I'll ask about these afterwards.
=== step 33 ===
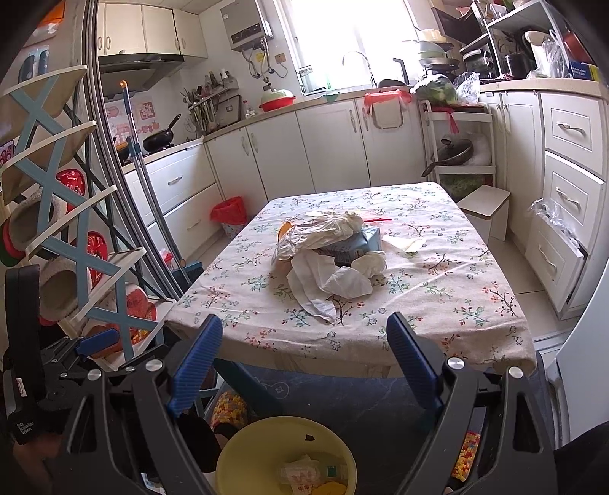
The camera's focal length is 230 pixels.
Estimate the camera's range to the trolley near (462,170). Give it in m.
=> around 0.92 m
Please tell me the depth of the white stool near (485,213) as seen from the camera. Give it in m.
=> around 0.67 m
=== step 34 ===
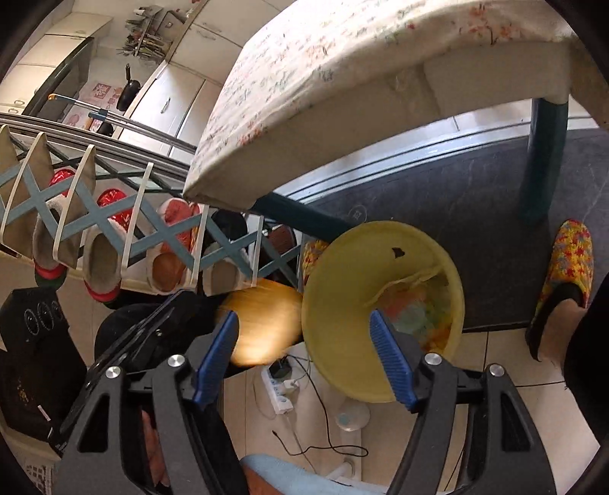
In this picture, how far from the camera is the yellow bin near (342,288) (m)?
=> around 0.37 m
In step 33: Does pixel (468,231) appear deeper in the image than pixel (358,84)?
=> no
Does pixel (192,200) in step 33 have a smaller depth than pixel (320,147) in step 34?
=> no
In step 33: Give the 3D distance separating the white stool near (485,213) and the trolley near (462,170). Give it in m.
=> around 0.39 m
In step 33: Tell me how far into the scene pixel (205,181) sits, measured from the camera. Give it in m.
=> around 1.54 m
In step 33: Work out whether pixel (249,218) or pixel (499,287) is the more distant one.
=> pixel (249,218)
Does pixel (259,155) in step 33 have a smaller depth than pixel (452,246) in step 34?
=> no
